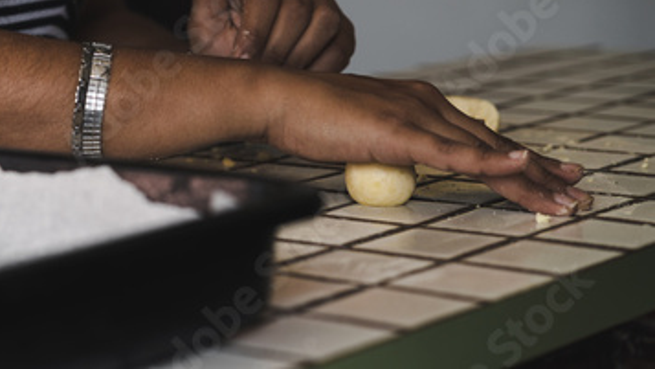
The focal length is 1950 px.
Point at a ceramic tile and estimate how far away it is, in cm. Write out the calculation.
Position in the image: (470, 281)
Endpoints: (393, 281), (547, 281)
Size in pixels = 547 - 393 = 154 px
Actual size ≈ 7.6 cm
Distance = focal length × actual size / size in pixels = 1950 × 7.6 / 154 = 96.2 cm
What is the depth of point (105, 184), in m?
0.908
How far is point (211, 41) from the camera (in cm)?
133.4
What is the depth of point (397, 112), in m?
1.073
